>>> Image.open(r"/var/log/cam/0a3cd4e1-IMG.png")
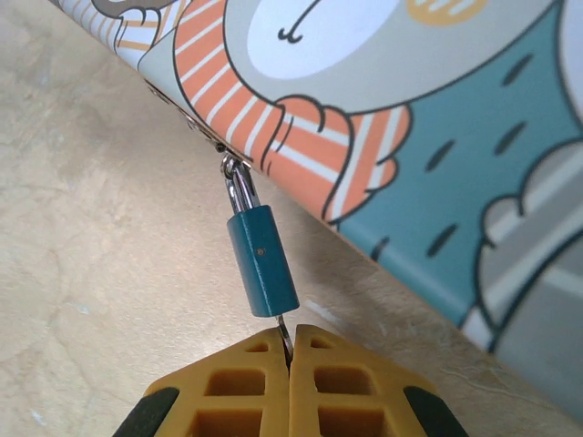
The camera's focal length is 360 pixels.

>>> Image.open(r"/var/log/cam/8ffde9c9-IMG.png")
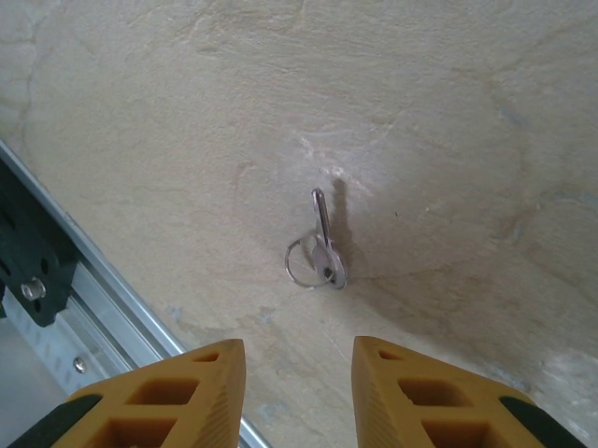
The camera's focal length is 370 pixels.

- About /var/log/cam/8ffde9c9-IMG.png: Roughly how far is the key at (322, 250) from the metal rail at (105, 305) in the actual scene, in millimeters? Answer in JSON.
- {"answer_mm": 134}
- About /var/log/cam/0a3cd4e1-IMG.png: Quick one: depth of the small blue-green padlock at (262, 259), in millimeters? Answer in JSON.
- {"answer_mm": 79}
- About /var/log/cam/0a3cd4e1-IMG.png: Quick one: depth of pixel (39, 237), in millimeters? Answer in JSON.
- {"answer_mm": 187}
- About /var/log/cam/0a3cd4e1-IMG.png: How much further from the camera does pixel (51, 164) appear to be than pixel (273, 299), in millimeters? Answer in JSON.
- {"answer_mm": 125}
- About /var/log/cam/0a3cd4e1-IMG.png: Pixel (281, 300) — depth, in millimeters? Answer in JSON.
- {"answer_mm": 78}
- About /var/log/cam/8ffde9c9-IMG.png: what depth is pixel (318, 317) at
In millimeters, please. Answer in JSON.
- {"answer_mm": 114}
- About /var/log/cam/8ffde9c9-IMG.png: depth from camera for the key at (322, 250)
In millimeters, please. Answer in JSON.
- {"answer_mm": 106}
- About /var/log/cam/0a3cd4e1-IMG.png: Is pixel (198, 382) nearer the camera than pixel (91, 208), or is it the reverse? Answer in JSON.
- {"answer": "pixel (198, 382)"}
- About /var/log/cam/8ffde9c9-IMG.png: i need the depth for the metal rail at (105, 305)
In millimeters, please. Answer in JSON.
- {"answer_mm": 183}
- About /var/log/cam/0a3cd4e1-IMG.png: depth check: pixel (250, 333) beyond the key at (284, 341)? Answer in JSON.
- {"answer": true}
